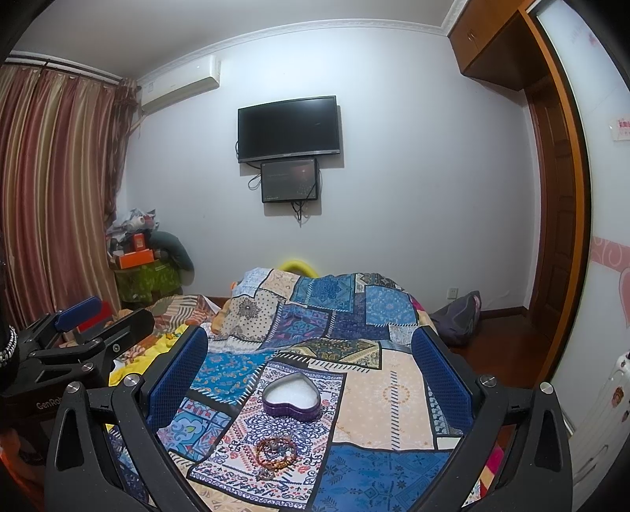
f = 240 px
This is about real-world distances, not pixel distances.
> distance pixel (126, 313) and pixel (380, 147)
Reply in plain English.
It's about 1.87 metres.
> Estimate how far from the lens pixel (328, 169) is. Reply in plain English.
1.59 metres from the camera.
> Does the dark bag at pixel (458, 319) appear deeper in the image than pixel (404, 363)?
yep
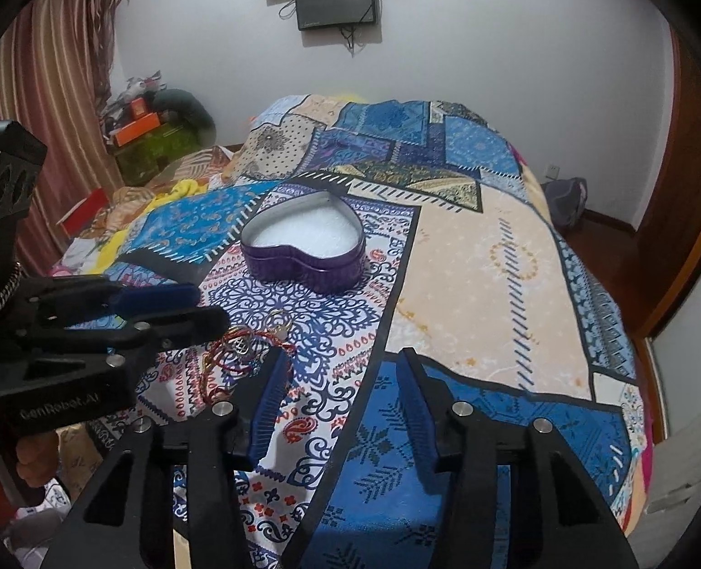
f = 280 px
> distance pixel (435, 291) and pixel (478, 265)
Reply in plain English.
It's about 0.06 metres.
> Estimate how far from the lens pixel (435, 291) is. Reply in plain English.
0.21 metres from the camera.
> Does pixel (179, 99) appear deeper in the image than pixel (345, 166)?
yep
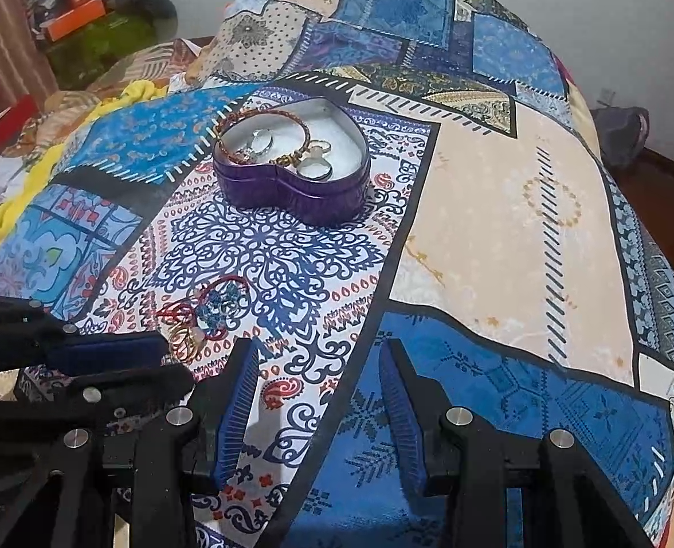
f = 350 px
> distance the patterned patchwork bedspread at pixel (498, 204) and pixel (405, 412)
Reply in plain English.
It's about 0.19 metres.
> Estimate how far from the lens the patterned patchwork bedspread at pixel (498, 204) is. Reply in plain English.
0.23 metres from the camera.
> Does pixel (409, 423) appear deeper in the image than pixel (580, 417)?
nope
